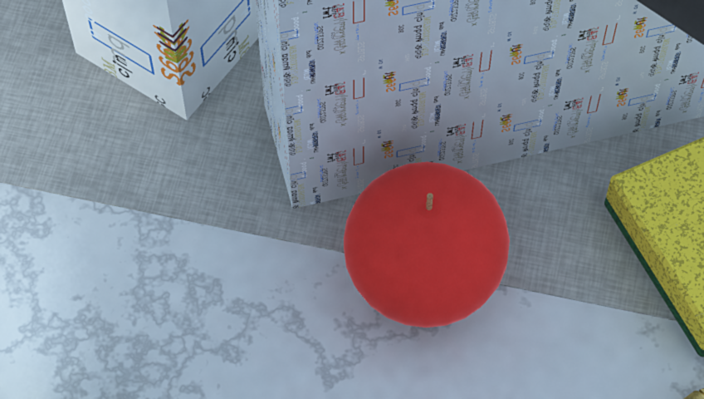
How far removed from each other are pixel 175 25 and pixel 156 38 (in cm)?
1.9

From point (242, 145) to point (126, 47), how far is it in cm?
7.1

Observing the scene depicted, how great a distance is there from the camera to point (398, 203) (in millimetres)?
706

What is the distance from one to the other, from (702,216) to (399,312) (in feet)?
0.480

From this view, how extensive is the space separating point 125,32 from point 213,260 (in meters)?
0.112

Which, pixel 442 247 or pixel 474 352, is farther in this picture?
pixel 474 352

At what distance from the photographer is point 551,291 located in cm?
75.8

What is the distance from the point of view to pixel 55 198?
78.3 centimetres

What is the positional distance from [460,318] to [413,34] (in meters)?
0.129

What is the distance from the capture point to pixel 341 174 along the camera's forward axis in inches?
29.99

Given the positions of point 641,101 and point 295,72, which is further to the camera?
point 641,101

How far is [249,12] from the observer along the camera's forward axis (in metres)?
0.800

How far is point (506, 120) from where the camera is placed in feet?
2.486

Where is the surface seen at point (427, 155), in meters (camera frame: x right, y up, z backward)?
(0.035, 0.020, -0.767)

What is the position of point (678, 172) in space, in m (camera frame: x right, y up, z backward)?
(0.148, 0.012, -0.759)

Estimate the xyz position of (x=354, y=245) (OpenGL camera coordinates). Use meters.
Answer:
(0.001, -0.020, -0.714)

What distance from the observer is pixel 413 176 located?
715 millimetres

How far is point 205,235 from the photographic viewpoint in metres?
0.774

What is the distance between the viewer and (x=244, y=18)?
798mm

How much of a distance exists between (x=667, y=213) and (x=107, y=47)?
0.891 ft
